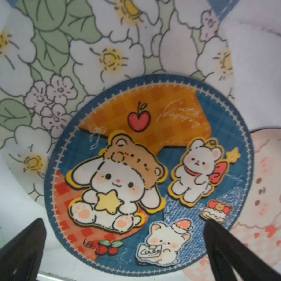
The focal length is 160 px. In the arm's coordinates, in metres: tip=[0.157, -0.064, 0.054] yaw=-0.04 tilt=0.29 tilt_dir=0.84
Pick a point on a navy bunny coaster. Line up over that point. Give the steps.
Navy bunny coaster: at (149, 175)
Spot straight below the gripper: (120, 194)
Error right in the image ≈ 0.023 m
Error up in the image ≈ 0.014 m
Image right, in the arm's axes = (cos(yaw), sin(yaw)) = (cos(-0.04), sin(-0.04)) = (0.999, -0.040)
Image up, in the arm's axes = (-sin(yaw), cos(yaw)) = (0.040, 0.999)
Move = error right * image right + error up * image up = 0.023 * (0.999, -0.040) + 0.014 * (0.040, 0.999) = (0.024, 0.013) m
Goal = tip + move = (0.157, -0.064) + (0.024, 0.013) = (0.181, -0.051) m
Length of the move = sqrt(0.024^2 + 0.013^2) = 0.027 m
Lined up already (within 0.02 m)? 0.027 >= 0.02, so no
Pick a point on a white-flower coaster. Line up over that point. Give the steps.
White-flower coaster: at (75, 60)
Spot straight below the gripper: (120, 194)
Error right in the image ≈ -0.028 m
Error up in the image ≈ 0.092 m
Image right, in the arm's axes = (cos(yaw), sin(yaw)) = (cos(-0.04), sin(-0.04)) = (0.999, -0.040)
Image up, in the arm's axes = (-sin(yaw), cos(yaw)) = (0.040, 0.999)
Move = error right * image right + error up * image up = -0.028 * (0.999, -0.040) + 0.092 * (0.040, 0.999) = (-0.024, 0.093) m
Goal = tip + move = (0.157, -0.064) + (-0.024, 0.093) = (0.133, 0.029) m
Length of the move = sqrt((-0.024)^2 + 0.093^2) = 0.096 m
Lined up already (within 0.02 m)? 0.096 >= 0.02, so no
